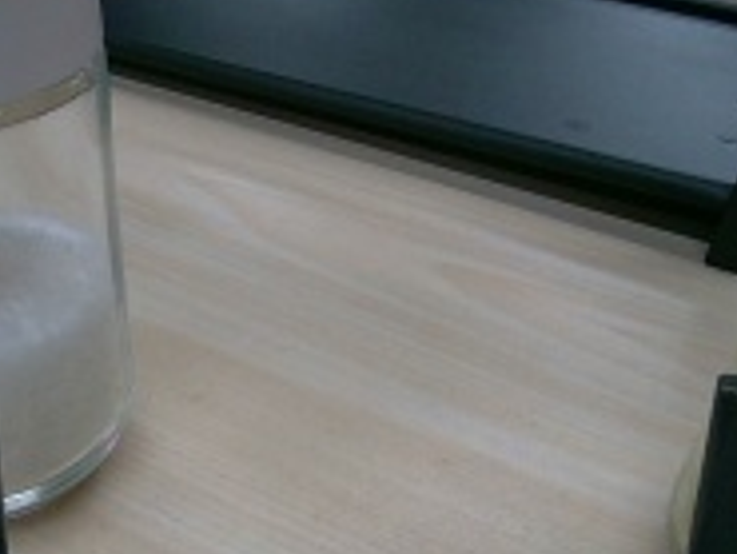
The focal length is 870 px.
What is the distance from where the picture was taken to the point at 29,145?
0.380 ft

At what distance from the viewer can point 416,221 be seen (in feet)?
0.869

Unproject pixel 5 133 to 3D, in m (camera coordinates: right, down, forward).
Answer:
(-0.048, -0.019, 0.112)

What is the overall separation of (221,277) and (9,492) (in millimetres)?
98

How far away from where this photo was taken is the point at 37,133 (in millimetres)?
116

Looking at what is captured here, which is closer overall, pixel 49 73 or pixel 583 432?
pixel 49 73

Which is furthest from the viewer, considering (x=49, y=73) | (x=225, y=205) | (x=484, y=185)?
(x=484, y=185)

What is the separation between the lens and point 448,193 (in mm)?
282

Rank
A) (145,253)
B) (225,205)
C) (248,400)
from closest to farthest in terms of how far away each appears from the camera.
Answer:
(248,400), (145,253), (225,205)

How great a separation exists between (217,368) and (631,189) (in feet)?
0.478

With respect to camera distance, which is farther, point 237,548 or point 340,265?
point 340,265

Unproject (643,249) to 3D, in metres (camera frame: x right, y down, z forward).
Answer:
(0.079, -0.007, 0.264)

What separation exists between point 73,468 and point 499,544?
0.081 metres

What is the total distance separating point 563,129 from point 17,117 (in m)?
0.224

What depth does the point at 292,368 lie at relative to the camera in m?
0.200

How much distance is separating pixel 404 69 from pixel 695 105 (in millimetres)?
105

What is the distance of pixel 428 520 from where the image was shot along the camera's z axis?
166 mm

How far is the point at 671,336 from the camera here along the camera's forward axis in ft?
0.747

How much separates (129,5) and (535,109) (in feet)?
0.605

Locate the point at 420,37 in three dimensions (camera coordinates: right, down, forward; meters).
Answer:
(0.020, -0.098, 0.371)

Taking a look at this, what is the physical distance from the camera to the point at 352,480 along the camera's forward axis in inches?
6.78

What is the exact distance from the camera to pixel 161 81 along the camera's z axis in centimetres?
33.5
